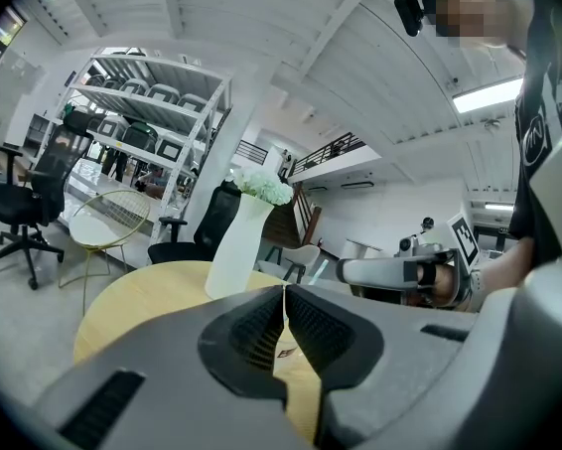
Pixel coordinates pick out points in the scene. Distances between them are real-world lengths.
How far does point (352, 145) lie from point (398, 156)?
69.60 inches

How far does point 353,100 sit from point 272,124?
585.2cm

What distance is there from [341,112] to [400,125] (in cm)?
100.6

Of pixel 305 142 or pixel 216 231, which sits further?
pixel 305 142

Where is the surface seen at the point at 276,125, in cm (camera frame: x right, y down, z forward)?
(-22.8, -486.4, 645.0)

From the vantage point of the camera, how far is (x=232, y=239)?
0.994 feet

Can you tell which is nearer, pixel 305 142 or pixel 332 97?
pixel 332 97

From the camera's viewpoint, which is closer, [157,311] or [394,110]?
[157,311]

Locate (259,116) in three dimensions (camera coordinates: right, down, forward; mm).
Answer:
(-1050, -5216, 6164)

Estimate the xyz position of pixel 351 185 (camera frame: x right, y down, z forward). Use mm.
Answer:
(2043, -1139, 4034)

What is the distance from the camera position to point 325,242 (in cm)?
533.4

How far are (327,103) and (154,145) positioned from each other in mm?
2177

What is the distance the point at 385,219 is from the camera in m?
3.375

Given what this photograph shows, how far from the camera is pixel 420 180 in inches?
100.72

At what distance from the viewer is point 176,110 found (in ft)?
2.749

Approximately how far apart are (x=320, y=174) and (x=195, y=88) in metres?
4.053

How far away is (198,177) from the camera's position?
137.9cm

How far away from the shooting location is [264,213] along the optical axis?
0.318 meters

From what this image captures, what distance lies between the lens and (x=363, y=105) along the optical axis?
5.474 ft

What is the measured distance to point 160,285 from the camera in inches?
9.89

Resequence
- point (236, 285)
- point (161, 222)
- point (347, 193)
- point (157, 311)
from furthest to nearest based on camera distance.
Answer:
1. point (347, 193)
2. point (161, 222)
3. point (236, 285)
4. point (157, 311)

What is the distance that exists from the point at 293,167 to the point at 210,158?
20.163ft

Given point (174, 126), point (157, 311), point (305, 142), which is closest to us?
point (157, 311)
